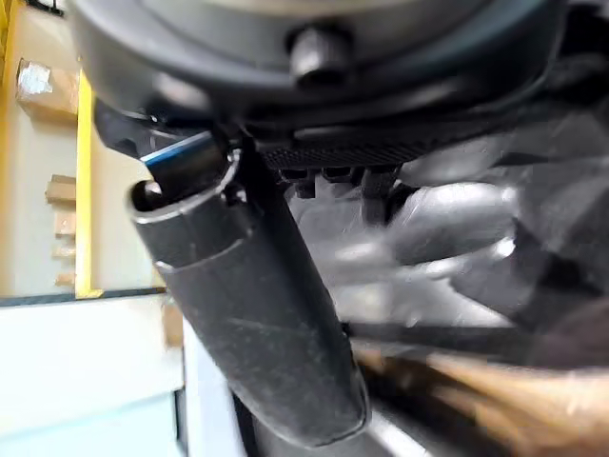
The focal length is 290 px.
### Next: depth of the spot at pixel [242, 350] minus depth of the spot at pixel [407, 27].
2.6 centimetres.

### How far is it from the spot at pixel [407, 27] over to the spot at pixel [288, 389]?
8.1 centimetres.

### What's the distance to the spot at pixel [518, 395] from the camera position?
9.5 centimetres.

### From the camera's point of view, is the spot at pixel [279, 419] more than 14 centimetres away?
No.

### Please tell me the depth of the spot at pixel [598, 58] as seen from the camera.
6.7 centimetres.

### Taking depth into account, what's the distance between the spot at pixel [318, 296] and the spot at pixel [279, 419]?
4.0 centimetres.

